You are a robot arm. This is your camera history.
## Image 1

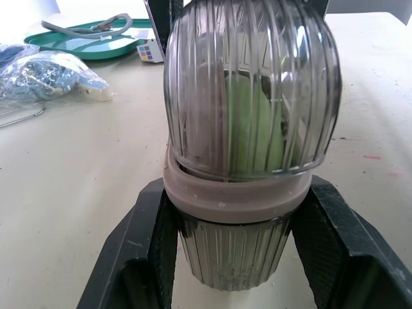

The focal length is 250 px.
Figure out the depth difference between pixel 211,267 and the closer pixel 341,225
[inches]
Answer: 1.0 inches
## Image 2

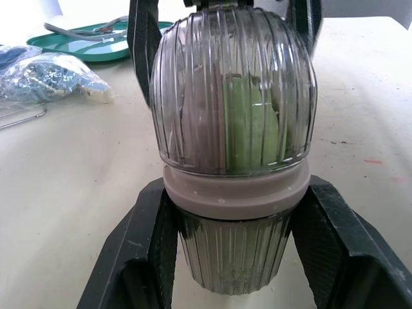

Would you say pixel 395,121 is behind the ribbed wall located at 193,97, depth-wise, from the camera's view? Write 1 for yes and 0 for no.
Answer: 1
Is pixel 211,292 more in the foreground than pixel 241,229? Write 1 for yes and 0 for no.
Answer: 0
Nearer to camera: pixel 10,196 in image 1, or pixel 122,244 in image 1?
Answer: pixel 122,244 in image 1
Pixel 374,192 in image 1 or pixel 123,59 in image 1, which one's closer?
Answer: pixel 374,192 in image 1
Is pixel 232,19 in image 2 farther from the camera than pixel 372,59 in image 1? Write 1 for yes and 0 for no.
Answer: 0
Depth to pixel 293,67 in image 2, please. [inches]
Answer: 2.4 inches
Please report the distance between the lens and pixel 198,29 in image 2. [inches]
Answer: 2.5 inches
